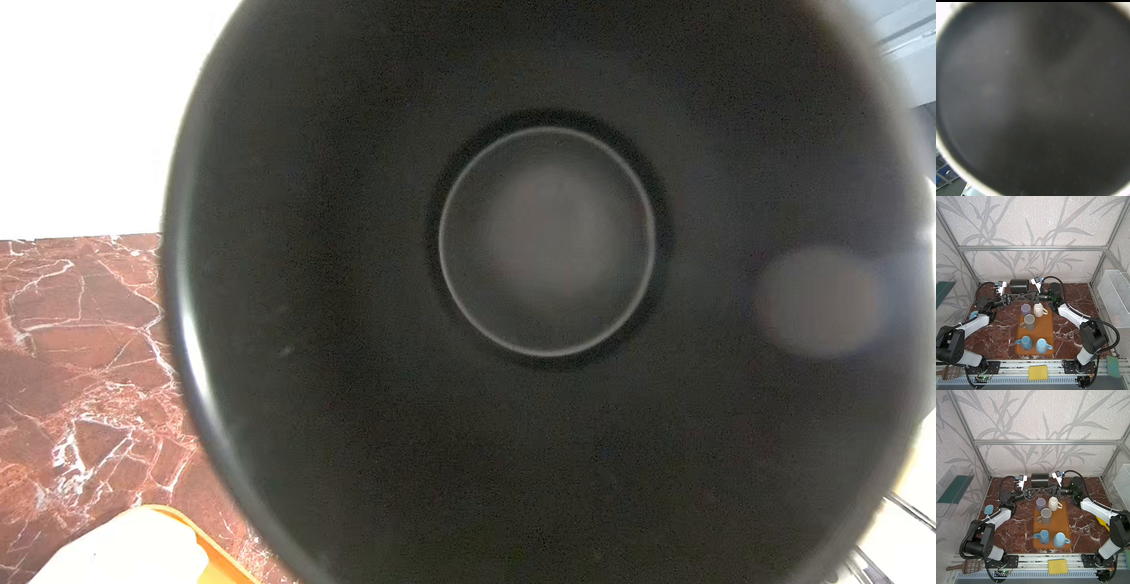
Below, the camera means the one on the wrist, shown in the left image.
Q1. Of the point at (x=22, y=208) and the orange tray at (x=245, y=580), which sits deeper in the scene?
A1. The point at (x=22, y=208), I'd say.

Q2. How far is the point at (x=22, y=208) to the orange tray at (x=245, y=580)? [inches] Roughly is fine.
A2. Straight line: 19 inches.

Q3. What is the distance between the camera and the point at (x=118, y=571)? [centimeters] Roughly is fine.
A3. About 23 centimeters.

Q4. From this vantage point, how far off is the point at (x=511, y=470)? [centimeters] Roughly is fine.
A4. Roughly 9 centimeters.

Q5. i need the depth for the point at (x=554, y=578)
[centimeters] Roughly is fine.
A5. 6 centimeters from the camera.

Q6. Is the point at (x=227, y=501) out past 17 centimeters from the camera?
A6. Yes

